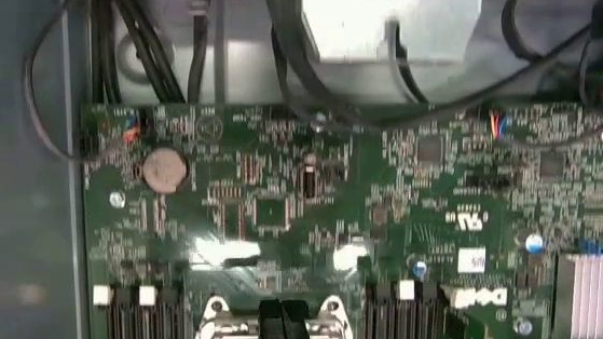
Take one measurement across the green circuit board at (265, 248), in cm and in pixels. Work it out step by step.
True size ≈ 22.8 cm
Endpoints: (85, 244), (559, 257)
Apparent size = √((559 − 85)² + (257 − 244)²) = 474 px
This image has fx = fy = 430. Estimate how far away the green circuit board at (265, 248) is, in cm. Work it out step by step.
Depth = focal length × true size ÷ apparent size = 430 × 22.8 ÷ 474 = 20.7 cm
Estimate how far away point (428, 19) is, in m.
0.114
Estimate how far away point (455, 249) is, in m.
0.203
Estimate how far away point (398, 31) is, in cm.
11.4
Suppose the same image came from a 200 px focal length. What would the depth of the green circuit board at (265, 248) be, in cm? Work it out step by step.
Depth = focal length × true size ÷ apparent size = 200 × 22.8 ÷ 474 = 9.6 cm
